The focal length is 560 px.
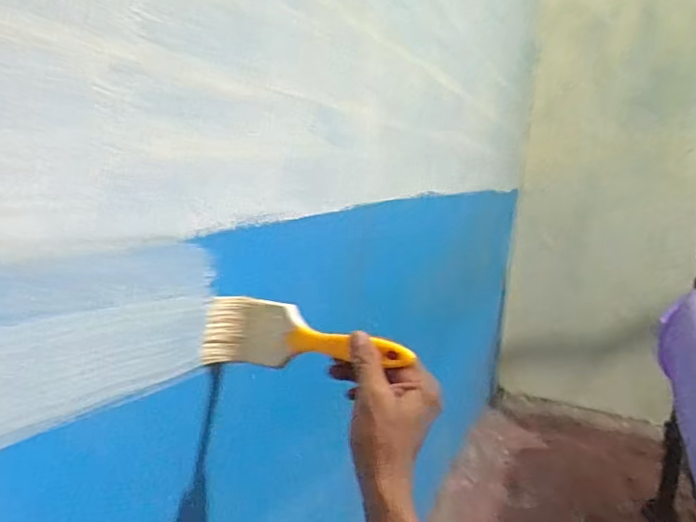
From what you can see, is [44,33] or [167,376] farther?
[167,376]

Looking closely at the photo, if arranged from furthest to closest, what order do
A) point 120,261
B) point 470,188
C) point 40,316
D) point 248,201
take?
1. point 470,188
2. point 248,201
3. point 120,261
4. point 40,316

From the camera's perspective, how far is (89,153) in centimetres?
38.6

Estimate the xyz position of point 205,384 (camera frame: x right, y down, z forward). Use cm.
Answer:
(-13.7, 11.9, 53.8)

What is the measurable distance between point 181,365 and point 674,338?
3.611 ft

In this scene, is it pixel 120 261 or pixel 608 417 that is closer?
pixel 120 261

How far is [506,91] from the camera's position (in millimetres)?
1715

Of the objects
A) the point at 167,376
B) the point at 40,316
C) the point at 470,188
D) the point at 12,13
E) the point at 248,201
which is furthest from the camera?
the point at 470,188

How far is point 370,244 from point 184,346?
510 millimetres

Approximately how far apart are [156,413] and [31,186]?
22.2 cm

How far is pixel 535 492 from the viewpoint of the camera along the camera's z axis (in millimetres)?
1586

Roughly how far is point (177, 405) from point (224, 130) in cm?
25.9

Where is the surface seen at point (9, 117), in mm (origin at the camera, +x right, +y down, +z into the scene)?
(-202, -85, 332)

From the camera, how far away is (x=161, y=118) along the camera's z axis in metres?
0.452

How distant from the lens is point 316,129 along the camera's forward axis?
26.38 inches

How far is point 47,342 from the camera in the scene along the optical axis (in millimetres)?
377

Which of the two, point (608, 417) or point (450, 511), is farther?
point (608, 417)

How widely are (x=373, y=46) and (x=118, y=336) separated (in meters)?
0.539

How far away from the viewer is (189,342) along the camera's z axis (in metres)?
0.515

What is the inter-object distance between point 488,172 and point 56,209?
5.170 feet

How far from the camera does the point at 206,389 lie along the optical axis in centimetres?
54.1

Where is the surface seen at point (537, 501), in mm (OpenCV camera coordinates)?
(536, 681, 1571)

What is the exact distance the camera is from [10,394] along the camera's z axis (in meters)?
0.359
